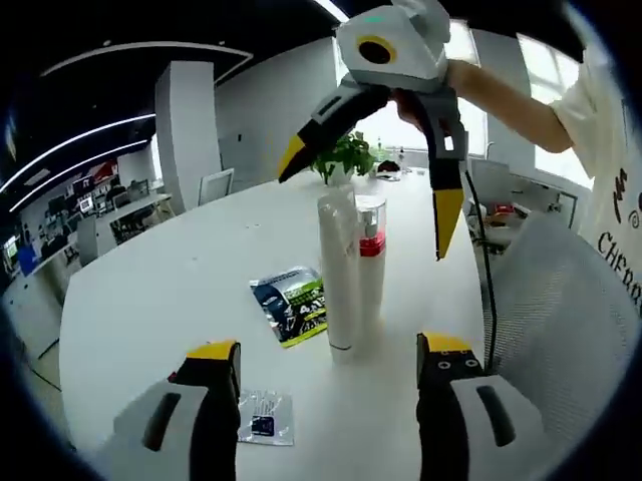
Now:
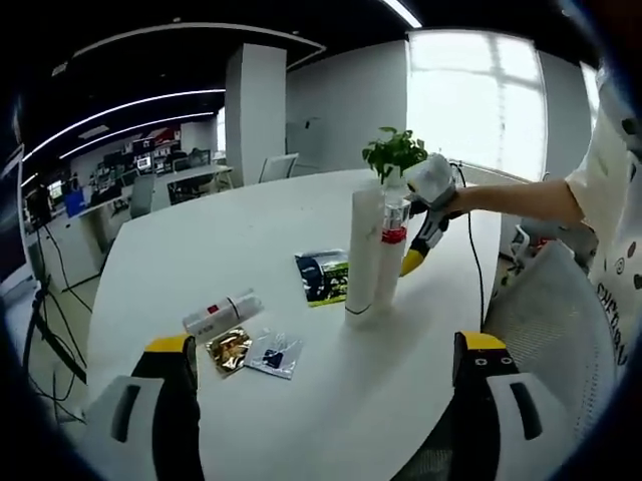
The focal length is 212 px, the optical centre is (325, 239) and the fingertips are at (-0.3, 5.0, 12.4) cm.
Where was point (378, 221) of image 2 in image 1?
[353, 231]
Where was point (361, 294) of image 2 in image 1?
[346, 324]
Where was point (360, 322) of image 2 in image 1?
[349, 358]
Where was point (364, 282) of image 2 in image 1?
[347, 309]
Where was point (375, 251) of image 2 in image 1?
[355, 268]
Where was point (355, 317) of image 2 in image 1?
[343, 353]
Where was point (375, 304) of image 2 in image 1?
[363, 333]
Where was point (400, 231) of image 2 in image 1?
[379, 239]
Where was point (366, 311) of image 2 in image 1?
[355, 344]
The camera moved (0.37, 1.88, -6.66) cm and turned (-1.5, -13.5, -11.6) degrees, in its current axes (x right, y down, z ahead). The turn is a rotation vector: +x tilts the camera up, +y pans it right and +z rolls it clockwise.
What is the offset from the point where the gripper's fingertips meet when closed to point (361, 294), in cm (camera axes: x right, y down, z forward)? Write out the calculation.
Same point in image 1: (346, 324)
Lens distortion: too large to triangulate
Depth by eye ≈ 24.6 cm
Right of the camera ≈ 4.3 cm
Down from the camera ≈ 6.5 cm
From the fingertips = (right, down, depth) - fingertips = (4.3, 6.5, 24.6) - (-0.3, 5.0, 12.4) = (4.6, 1.5, 12.2) cm
Between the fingers? no
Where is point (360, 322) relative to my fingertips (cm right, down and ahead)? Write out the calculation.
Same point in image 1: (349, 358)
Lens distortion: too large to triangulate
Depth by eye ≈ 27.2 cm
Right of the camera ≈ 4.8 cm
Down from the camera ≈ 11.3 cm
From the fingertips = (right, down, depth) - fingertips = (4.8, 11.3, 27.2) - (-0.3, 5.0, 12.4) = (5.1, 6.3, 14.8) cm
Between the fingers? no
